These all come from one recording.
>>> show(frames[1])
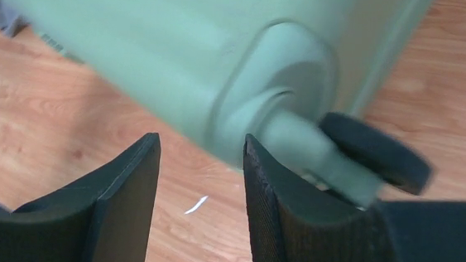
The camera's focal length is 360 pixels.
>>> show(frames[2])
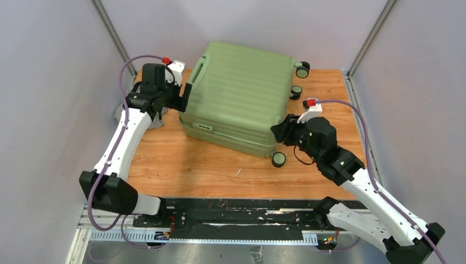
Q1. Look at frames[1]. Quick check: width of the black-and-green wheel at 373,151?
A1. 17 mm

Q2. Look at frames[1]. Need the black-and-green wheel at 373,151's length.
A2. 50 mm

